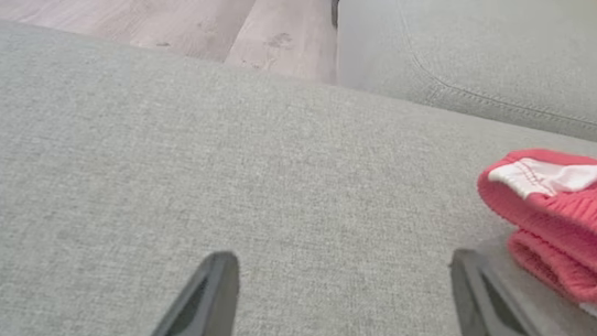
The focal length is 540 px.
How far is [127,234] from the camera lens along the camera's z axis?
193mm

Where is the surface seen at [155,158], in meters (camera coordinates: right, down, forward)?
(-0.061, -0.004, 0.240)

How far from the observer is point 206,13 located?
5.223 feet

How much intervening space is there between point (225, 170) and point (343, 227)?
0.059 metres

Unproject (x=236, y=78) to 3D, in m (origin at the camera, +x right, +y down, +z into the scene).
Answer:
(-0.038, -0.055, 0.350)

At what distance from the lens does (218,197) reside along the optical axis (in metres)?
0.220

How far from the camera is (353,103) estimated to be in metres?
0.348

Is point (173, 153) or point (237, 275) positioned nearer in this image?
point (237, 275)

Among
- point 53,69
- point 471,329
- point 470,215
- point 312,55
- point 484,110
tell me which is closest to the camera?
point 471,329

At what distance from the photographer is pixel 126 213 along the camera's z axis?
203 millimetres

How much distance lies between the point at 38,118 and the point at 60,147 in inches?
1.09

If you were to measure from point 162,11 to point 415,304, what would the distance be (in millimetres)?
1475

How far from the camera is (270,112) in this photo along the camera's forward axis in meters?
0.303

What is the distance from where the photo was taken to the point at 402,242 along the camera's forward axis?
214 mm

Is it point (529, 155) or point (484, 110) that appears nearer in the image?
point (529, 155)

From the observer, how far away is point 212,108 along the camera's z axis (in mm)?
294
